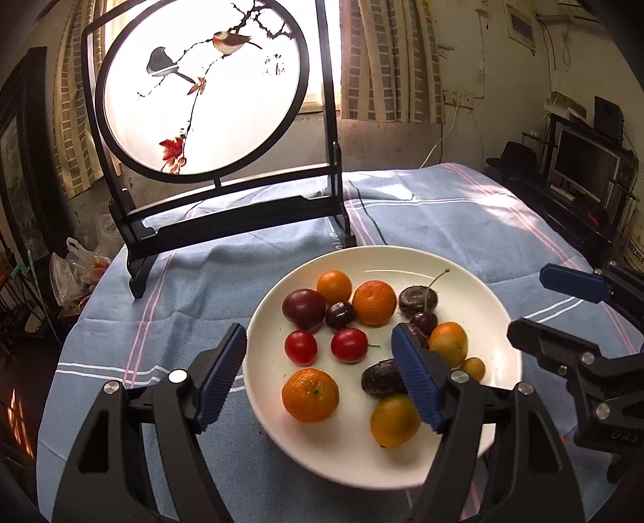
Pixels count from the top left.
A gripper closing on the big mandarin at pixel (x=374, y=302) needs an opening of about 4 centimeters.
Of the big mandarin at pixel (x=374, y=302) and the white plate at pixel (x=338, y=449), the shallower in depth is the white plate.
